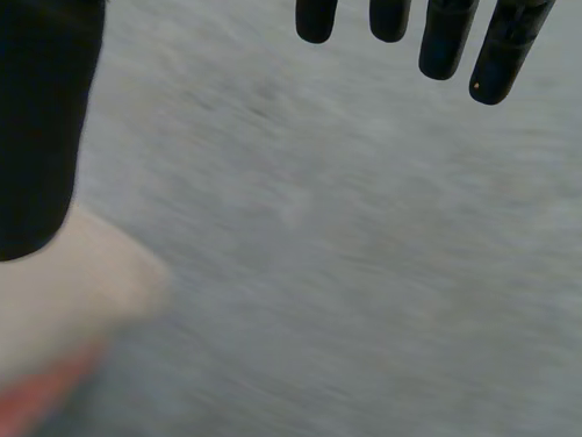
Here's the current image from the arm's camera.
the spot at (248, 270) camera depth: 0.680 m
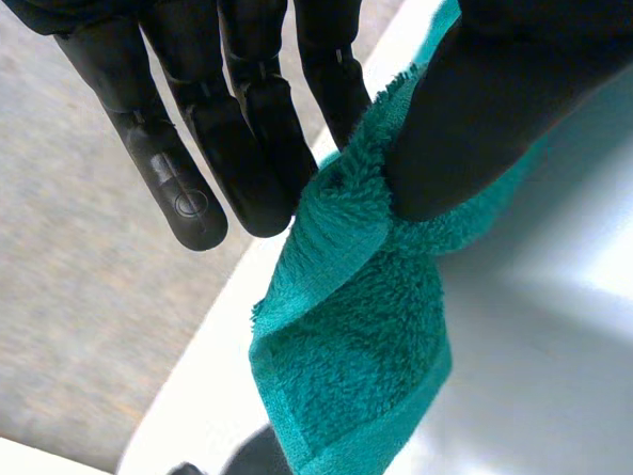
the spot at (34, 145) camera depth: 0.547 m
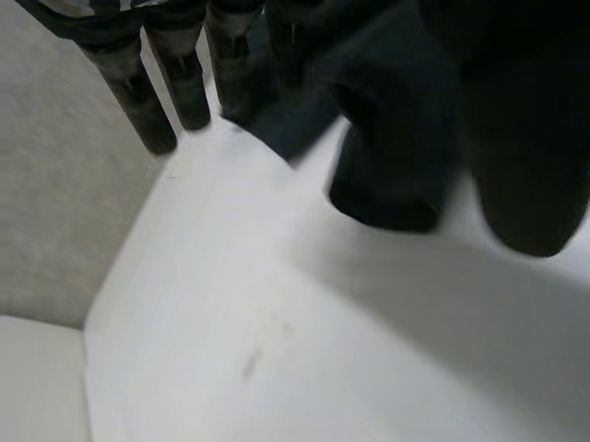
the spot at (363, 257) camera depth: 0.273 m
